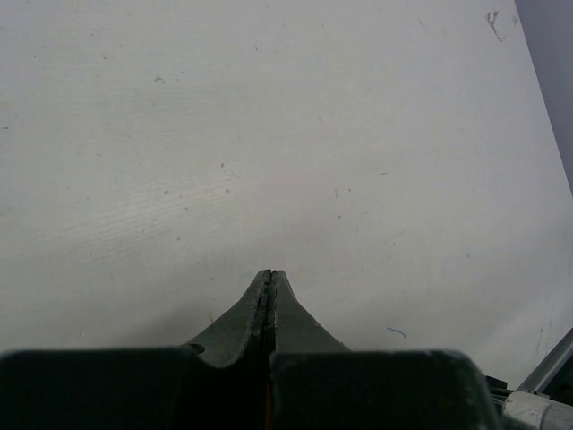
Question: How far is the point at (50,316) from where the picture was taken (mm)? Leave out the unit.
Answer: 183

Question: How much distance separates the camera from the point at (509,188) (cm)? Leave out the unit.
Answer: 45

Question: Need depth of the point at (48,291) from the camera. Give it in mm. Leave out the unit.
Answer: 184

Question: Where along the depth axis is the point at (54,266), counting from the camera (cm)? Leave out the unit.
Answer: 19

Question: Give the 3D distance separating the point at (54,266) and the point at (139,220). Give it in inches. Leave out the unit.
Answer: 2

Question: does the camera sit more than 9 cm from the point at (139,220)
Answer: Yes.

